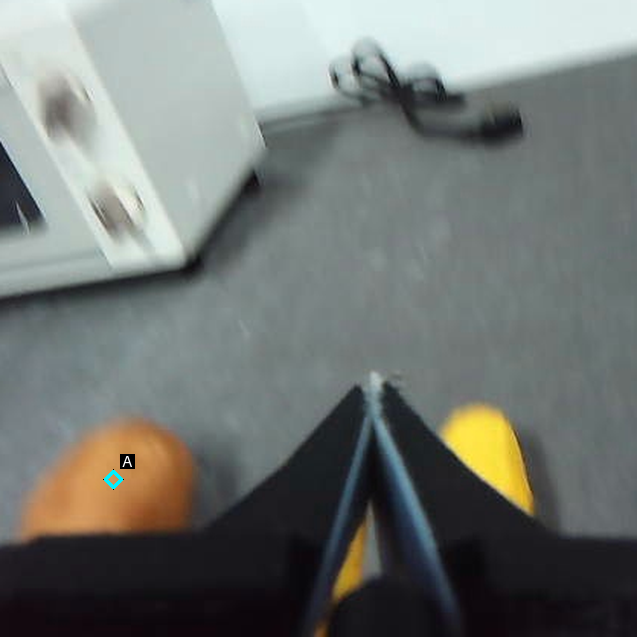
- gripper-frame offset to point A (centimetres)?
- The fingertips need to go 10.9 cm left, 11.5 cm down and 12.3 cm forward.
